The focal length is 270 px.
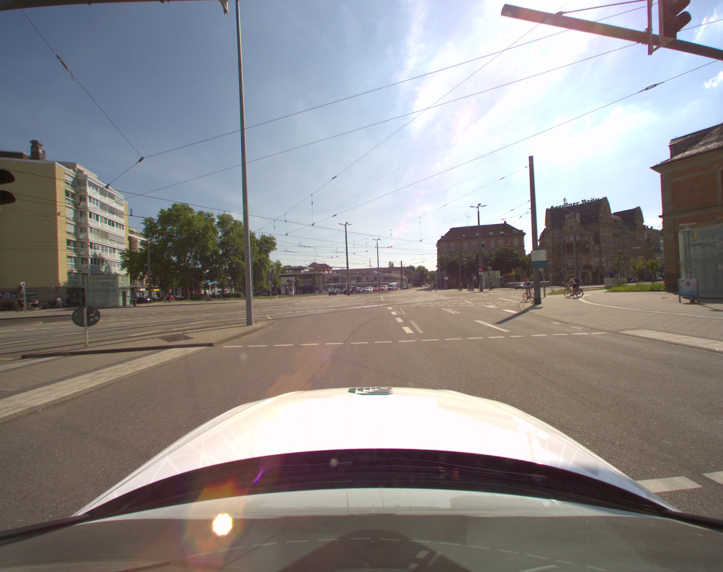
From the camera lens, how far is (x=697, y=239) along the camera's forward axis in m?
16.3

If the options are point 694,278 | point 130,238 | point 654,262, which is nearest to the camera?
point 694,278

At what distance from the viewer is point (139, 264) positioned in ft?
164

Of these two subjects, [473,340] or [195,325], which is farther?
[195,325]

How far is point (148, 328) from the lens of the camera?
39.6ft

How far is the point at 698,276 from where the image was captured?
16.3m

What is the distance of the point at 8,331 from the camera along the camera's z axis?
13384mm

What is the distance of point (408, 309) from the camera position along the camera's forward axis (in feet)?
56.7

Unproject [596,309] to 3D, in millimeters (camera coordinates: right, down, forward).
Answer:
(11784, 1253, 13873)

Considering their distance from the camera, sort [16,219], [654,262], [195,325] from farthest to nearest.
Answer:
[654,262] > [16,219] > [195,325]

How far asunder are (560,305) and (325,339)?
15913 millimetres

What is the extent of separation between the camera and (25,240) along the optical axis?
41546 millimetres

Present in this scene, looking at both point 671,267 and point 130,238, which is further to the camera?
point 130,238

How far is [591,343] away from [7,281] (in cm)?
6900

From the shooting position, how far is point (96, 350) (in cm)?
713

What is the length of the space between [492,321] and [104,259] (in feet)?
225

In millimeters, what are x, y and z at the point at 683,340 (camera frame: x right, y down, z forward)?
(8257, 1437, 7056)

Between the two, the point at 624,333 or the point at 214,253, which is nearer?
the point at 624,333

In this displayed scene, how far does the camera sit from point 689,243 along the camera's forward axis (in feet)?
46.7

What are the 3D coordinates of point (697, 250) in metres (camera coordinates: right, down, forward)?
(19.92, -2.01, 16.28)

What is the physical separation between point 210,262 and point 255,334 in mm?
54976

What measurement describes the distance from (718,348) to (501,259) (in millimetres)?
72843

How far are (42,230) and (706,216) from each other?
264ft
